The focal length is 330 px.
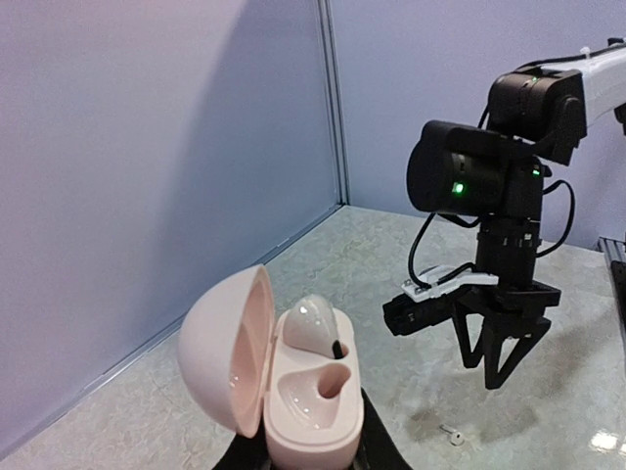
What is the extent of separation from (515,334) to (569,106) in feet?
0.597

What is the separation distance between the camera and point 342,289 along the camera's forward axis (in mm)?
601

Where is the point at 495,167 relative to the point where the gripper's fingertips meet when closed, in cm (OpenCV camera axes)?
(13.8, -10.0, 12.8)

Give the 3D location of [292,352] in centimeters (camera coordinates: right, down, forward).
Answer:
(-0.4, 2.9, 7.6)

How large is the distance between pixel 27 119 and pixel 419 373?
0.631m

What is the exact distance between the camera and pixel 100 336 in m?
0.453

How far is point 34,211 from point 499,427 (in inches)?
25.92

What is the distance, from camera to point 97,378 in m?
0.441

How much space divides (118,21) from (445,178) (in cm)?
50.9

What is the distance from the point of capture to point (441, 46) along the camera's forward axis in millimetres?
651

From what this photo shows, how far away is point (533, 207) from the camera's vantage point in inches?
9.05

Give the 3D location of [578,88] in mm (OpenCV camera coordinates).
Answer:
(213, -113, 188)

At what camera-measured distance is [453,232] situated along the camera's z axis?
2.383 feet

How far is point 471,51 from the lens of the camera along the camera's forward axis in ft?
2.020

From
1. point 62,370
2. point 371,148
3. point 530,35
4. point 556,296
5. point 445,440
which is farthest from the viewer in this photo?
point 371,148

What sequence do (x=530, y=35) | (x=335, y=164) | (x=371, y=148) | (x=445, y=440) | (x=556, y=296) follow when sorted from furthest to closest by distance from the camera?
(x=335, y=164)
(x=371, y=148)
(x=530, y=35)
(x=445, y=440)
(x=556, y=296)

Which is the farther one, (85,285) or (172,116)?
(172,116)

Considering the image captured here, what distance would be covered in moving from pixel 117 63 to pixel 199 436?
1.768 feet

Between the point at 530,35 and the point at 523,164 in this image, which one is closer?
the point at 523,164

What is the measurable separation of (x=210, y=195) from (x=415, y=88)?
0.541m

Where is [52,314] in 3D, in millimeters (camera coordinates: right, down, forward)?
(-385, 125, 383)

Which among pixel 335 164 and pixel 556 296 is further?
pixel 335 164

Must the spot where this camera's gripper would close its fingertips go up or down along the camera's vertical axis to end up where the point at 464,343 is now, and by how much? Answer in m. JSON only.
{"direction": "down", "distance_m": 0.056}

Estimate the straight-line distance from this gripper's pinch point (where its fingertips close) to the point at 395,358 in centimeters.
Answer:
38.9

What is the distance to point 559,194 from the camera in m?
0.630

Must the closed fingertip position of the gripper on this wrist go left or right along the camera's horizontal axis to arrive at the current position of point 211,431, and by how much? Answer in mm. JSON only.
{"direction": "left", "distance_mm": 126}

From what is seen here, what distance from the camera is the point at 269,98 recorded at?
68.8 centimetres
